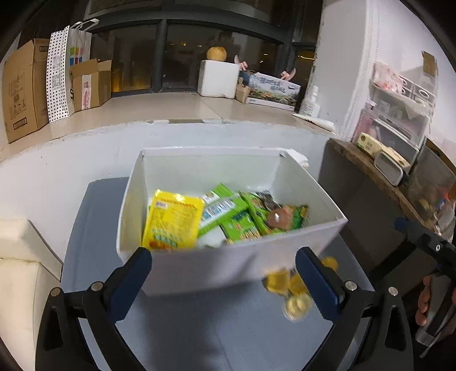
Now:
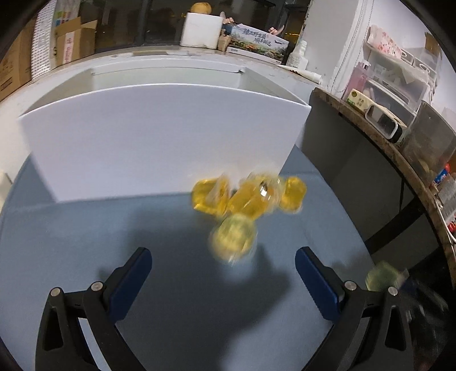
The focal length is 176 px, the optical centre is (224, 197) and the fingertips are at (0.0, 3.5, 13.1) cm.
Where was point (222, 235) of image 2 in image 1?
[289, 306]
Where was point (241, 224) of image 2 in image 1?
[302, 300]
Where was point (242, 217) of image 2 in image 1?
[302, 294]
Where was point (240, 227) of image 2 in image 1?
[301, 302]
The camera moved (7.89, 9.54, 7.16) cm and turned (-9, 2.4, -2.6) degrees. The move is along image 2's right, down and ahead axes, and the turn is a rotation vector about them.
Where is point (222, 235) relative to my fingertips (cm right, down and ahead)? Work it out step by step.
In image 1: (289, 306)
Lens distortion: too large to triangulate
Depth ~ 15.7 cm
Right of the camera = (x - centre x) * depth / focal length = (222 - 224) * 15.7 / 176 = -0.2 cm
Down from the camera = (y - centre y) * depth / focal length = (235 - 197) * 15.7 / 176 = 3.4 cm
Offset = (right, down, depth) - fingertips = (-0.2, 3.4, 15.7) - (0.0, 3.5, 13.1) = (-0.2, -0.1, 2.6) cm
Would closing now pinch that exact spot? no
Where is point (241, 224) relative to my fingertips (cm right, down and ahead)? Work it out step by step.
In image 1: (302, 300)
Lens distortion: too large to triangulate
Depth ~ 15.1 cm
Right of the camera = (x - centre x) * depth / focal length = (241 - 224) * 15.1 / 176 = 1.5 cm
Down from the camera = (y - centre y) * depth / focal length = (224 - 197) * 15.1 / 176 = 2.3 cm
Offset = (right, down, depth) - fingertips = (1.5, 2.3, 15.1) - (0.0, 3.5, 13.1) = (1.5, -1.2, 2.0) cm
Would closing now pinch that exact spot? no
